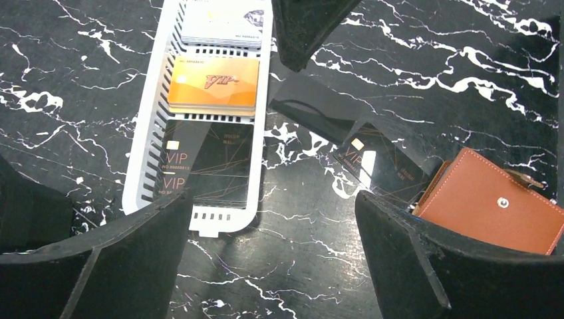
**To put a marker next to the dark card located at [369, 155] on the side farthest from the yellow-orange card located at [214, 81], should it go on the right or left of the dark card located at [369, 155] in the photo?
A: left
B: right**
B

**If I want to set a napkin beside the dark card located at [369, 155] on the side facing the yellow-orange card located at [214, 81], which side of the dark card located at [369, 155] is that in the image, right or left?
A: right
B: left**
B

**Swinging the camera left or right would put the brown card holder located at [476, 201] closer to the centre of view. Which is it?
A: left
B: right**
B

